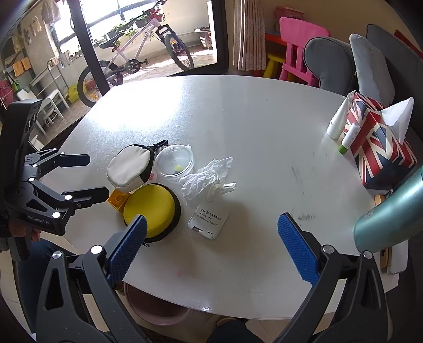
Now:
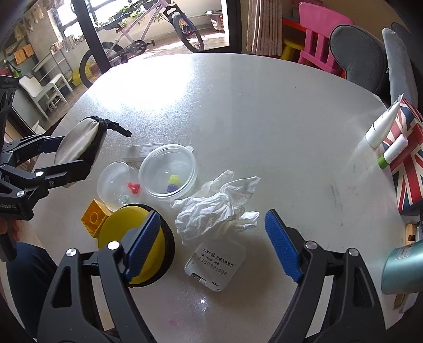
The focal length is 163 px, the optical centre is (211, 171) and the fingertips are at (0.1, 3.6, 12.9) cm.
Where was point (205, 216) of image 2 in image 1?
[200, 181]
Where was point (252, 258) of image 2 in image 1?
[234, 215]
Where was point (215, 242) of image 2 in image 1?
[208, 202]
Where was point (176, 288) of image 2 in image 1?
[182, 240]
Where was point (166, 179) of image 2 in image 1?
[173, 167]
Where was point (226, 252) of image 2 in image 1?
[216, 210]
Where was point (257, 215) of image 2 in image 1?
[234, 184]
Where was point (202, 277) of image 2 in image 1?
[200, 229]
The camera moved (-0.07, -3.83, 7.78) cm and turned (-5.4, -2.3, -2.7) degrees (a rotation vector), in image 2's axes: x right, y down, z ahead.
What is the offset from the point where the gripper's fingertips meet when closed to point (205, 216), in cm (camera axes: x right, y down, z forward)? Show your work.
Match in image 1: (200, 181)
Lens distortion: small
Without the rotation = (200, 181) rotated by (5.4, 2.3, 2.7) degrees = (206, 165)
Parallax in y = 165 - 216 = -51 px
Pixels from centre = 165 - 171 = -6 px
Depth = (focal length · move down - pixels from centre · move ahead) / parallax = (163 · (-3.83) - (-6) · 7.78) / (-51) = (-624.29 - (-46.68)) / (-51) = -577.61 / (-51) = 11.3 cm
Right of the camera = (x - centre x) · depth / focal length = (205 - 211) · 11.3 / 163 = -0.4 cm
Down from the camera = (y - centre y) · depth / focal length = (216 - 171) · 11.3 / 163 = 3.1 cm
Offset = (right, down, depth) - fingertips = (-0.4, 3.1, 11.3) - (0.1, 3.6, 12.9) = (-0.5, -0.5, -1.6) cm
If I closed now, would that point be between the fingertips? yes
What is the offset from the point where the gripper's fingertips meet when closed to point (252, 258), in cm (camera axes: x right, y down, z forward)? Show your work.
Match in image 1: (234, 215)
Lens distortion: too large to triangulate
Depth ≈ 12.6 cm
Right of the camera ≈ 3.6 cm
Down from the camera ≈ 7.7 cm
Offset = (right, down, depth) - fingertips = (3.6, 7.7, 12.6) - (0.1, 3.6, 12.9) = (3.5, 4.1, -0.3) cm
If I closed now, would that point be between the fingertips? no
